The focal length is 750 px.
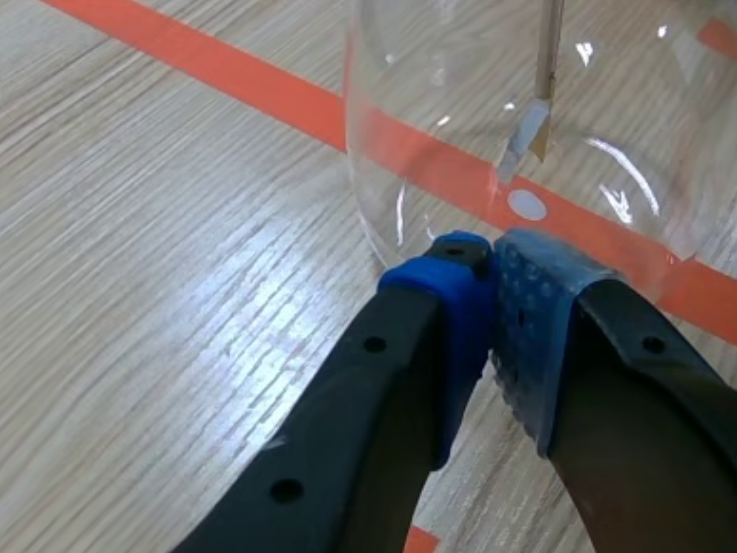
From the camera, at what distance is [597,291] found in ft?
0.378

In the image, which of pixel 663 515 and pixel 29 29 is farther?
pixel 29 29

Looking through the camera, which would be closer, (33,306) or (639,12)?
(639,12)

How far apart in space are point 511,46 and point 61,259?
0.141 metres

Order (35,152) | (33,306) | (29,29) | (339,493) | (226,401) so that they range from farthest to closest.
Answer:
(29,29)
(35,152)
(33,306)
(226,401)
(339,493)

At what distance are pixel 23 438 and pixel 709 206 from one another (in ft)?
0.617

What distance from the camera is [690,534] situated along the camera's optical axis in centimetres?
8.7

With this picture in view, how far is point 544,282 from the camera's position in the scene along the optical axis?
122mm

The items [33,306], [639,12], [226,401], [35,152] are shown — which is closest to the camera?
[639,12]

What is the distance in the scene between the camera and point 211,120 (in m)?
0.242

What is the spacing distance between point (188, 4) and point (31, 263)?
12.4 cm

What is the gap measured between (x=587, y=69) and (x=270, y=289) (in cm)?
10.2

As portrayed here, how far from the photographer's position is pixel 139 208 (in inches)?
8.73

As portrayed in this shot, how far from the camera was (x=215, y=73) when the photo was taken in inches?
10.09

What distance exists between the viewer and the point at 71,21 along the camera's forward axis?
11.02 inches

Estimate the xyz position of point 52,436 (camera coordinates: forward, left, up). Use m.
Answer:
(0.181, 0.073, -0.037)

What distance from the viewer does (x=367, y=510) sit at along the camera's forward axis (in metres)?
0.086

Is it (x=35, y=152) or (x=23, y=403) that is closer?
(x=23, y=403)

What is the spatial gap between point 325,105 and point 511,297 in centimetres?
13.1

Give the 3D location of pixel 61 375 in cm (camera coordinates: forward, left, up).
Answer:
(19.1, 7.5, -2.4)

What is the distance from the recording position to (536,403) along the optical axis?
0.425 ft

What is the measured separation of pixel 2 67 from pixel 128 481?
16.8 centimetres

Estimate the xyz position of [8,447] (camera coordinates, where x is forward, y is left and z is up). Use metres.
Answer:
(0.180, 0.082, -0.039)
